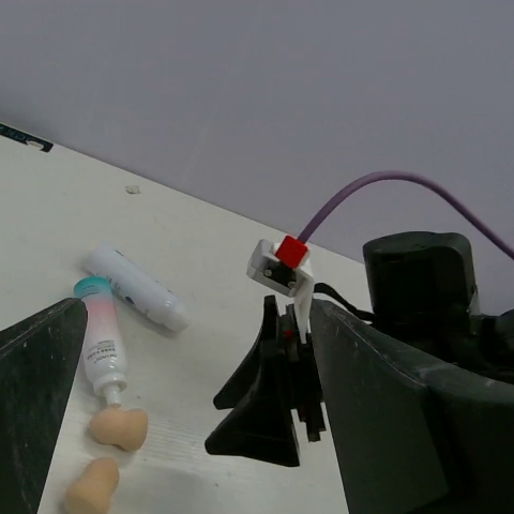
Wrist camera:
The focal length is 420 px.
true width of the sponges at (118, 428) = 3.7 cm
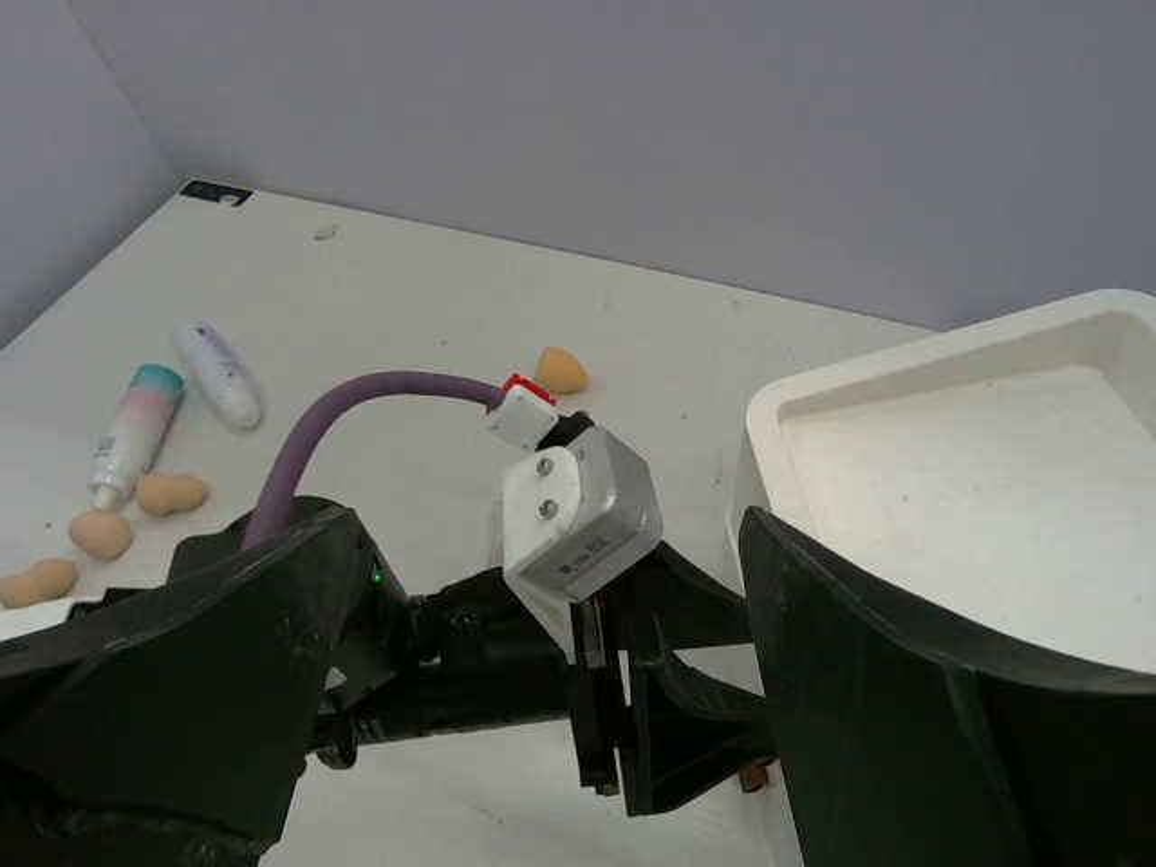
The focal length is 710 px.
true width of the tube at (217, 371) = 4.6 cm
